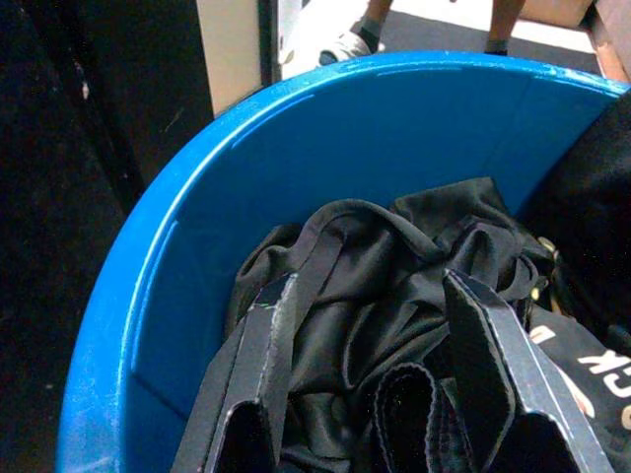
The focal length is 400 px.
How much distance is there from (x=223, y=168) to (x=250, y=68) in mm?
850

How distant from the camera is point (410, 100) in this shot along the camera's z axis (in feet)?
0.70

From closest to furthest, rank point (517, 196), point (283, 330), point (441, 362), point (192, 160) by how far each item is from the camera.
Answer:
point (283, 330), point (192, 160), point (441, 362), point (517, 196)

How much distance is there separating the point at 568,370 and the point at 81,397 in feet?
0.64

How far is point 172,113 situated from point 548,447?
25.6cm

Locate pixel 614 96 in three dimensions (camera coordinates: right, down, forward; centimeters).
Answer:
(16.1, -7.6, 21.7)

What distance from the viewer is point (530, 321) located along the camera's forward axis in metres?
0.22

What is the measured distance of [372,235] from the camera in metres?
0.21

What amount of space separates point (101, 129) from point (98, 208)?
0.04m

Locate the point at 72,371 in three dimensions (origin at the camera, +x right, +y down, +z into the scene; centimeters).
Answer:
(-5.7, 3.1, 9.3)

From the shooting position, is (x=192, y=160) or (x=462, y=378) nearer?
(x=462, y=378)

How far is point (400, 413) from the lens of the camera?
170 mm

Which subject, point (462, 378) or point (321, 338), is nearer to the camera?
point (462, 378)

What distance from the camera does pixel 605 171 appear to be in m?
0.22

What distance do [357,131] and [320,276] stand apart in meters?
0.08

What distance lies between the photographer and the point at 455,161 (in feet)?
0.81

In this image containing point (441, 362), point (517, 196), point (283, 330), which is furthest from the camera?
point (517, 196)

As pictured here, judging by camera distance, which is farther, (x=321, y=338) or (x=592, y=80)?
(x=592, y=80)

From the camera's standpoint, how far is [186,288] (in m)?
0.14

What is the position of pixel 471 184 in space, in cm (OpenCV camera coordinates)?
(9.8, -3.3, 25.5)

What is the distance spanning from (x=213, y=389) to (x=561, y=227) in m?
0.25

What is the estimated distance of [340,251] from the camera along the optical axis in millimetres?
201

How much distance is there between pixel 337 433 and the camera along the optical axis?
0.17 metres
